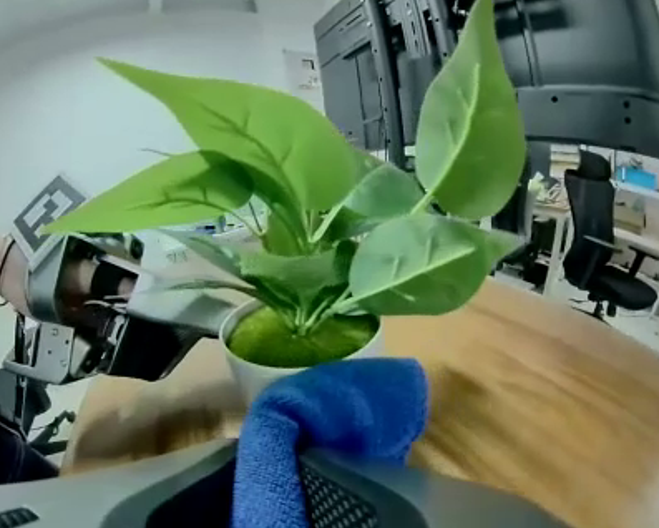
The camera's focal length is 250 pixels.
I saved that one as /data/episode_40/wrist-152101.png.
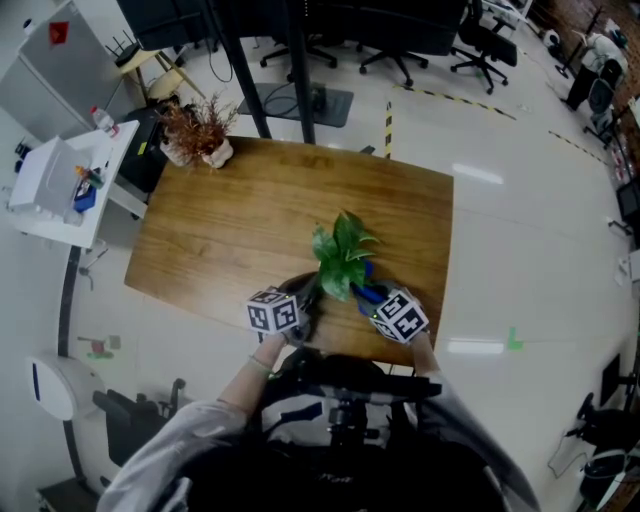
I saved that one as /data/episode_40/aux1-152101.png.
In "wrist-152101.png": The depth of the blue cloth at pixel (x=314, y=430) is 8.8 cm.
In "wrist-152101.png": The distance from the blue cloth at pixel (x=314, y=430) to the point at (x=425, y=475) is 4.7 cm.
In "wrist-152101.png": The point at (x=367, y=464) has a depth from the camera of 7.2 cm.
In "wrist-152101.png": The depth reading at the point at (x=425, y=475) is 6.2 cm.
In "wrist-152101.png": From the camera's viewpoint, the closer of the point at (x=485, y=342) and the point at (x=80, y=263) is the point at (x=80, y=263).
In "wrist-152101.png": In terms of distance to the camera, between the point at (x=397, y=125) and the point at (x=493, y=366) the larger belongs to the point at (x=397, y=125).
